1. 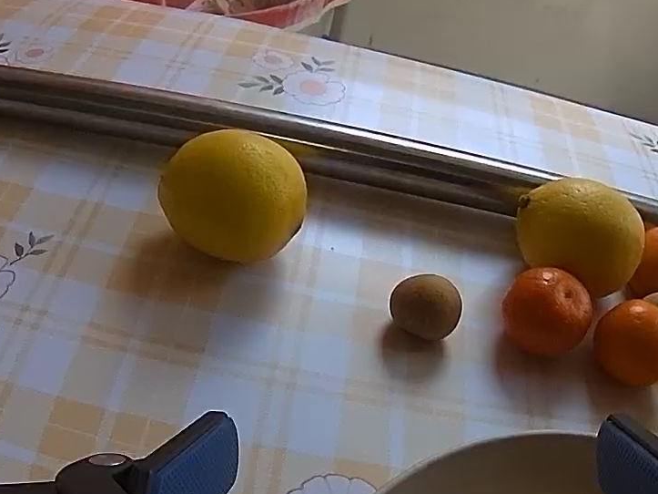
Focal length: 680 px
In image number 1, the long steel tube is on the left.
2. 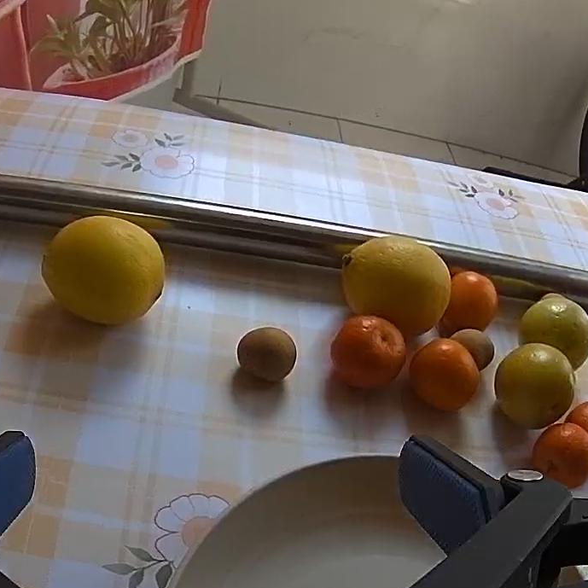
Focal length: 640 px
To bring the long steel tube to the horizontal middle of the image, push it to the right.
